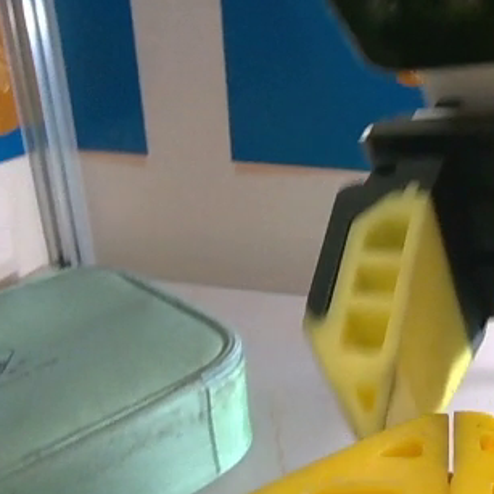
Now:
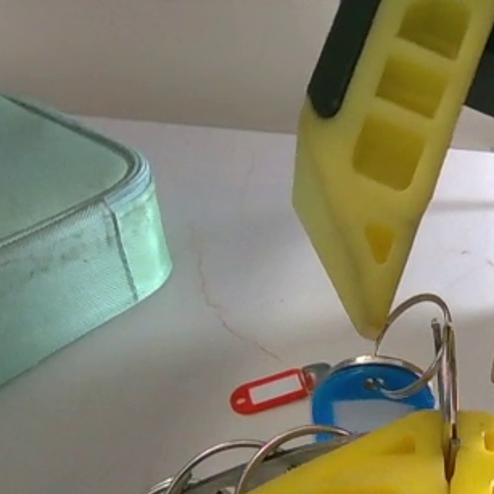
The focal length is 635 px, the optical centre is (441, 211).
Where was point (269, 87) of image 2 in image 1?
hidden
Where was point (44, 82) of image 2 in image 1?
[141, 249]
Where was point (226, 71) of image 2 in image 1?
[305, 241]
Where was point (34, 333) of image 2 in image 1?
out of view
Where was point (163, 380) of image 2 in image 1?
out of view
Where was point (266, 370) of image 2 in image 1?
out of view
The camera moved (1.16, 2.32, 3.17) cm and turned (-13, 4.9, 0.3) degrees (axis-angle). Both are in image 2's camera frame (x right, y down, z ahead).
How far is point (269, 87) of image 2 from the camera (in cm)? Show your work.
Match in image 1: hidden, so can't triangulate
Depth ≈ 73.4 cm
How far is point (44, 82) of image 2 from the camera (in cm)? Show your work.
Match in image 1: (141, 249)
Lens distortion: too large to triangulate
Depth ≈ 75.6 cm
